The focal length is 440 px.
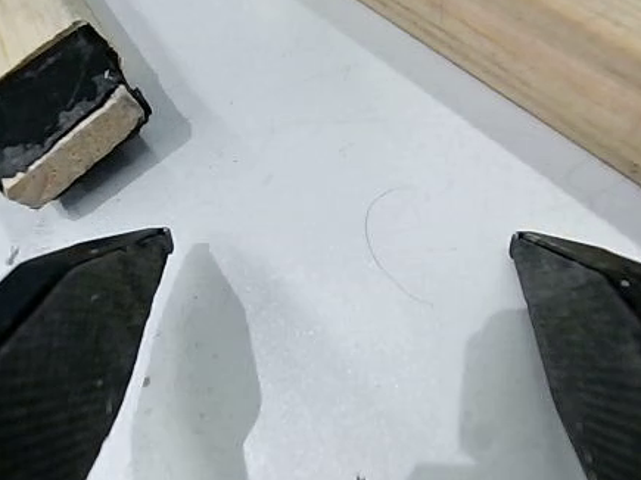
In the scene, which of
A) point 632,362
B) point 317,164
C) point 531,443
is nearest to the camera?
point 632,362

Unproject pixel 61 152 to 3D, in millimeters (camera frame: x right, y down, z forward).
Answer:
(-64, -22, 115)

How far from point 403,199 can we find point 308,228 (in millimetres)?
26

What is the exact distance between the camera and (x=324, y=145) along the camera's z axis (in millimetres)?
127

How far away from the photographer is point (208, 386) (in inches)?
4.17

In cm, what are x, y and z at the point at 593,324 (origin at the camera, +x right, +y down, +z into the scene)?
(4.3, 1.3, 6.8)

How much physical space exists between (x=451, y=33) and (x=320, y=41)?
0.043m

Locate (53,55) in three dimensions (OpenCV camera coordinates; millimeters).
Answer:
(-70, -49, 122)

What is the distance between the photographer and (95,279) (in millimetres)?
78

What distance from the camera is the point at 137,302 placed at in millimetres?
91

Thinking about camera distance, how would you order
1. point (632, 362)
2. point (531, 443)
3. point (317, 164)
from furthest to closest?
point (317, 164), point (531, 443), point (632, 362)

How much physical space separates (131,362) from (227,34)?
0.366 feet

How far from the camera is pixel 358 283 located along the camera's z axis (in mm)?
109

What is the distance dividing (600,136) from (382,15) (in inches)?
3.04

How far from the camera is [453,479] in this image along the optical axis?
0.090 metres

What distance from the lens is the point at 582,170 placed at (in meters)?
0.110

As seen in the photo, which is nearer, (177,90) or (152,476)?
(152,476)

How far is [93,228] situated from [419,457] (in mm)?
103

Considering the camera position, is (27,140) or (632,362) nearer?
(632,362)

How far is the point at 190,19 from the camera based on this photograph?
0.156 metres

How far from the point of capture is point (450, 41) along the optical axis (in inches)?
4.88

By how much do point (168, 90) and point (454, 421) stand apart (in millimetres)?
126
